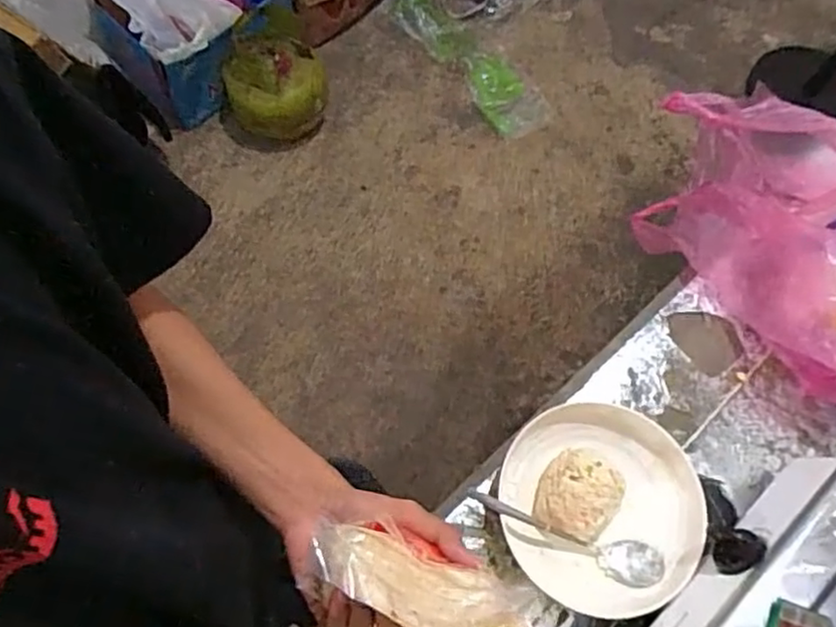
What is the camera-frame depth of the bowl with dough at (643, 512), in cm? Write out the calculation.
Opposite edges: (602, 402), (602, 618)
Actual size across the view ~ 20.7 cm
Size in the image = 618 - 402 = 216 px
Focal length ~ 660 px
Distance from the camera = focal length * actual size / size in the image = 660 * 20.7 / 216 = 63.2 cm
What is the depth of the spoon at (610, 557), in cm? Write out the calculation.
Opposite edges: (468, 495), (665, 561)
Actual size across the view ~ 19.5 cm
Size in the image = sqrt((665 - 468)**2 + (561 - 495)**2) = 208 px
Distance from the camera = focal length * actual size / size in the image = 660 * 19.5 / 208 = 61.9 cm
